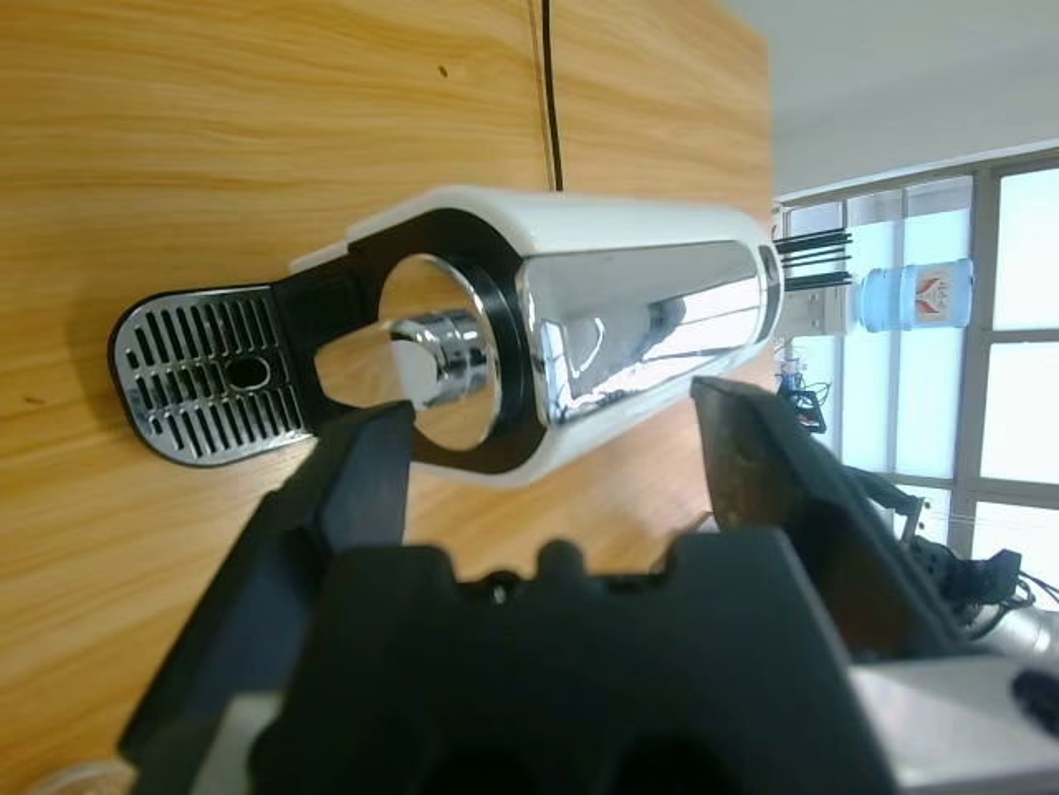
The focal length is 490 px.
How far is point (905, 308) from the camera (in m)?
2.043
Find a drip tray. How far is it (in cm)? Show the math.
Location: (201, 356)
Edge pixels: (182, 293), (227, 462)
Span in pixels = √((227 − 182)² + (462 − 293)²) = 175 px
True span ≈ 8.3 cm
Distance = focal length × true span / span in pixels = 490 × 8.3 / 175 = 23.2 cm
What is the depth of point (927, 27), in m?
1.722
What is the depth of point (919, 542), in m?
0.419
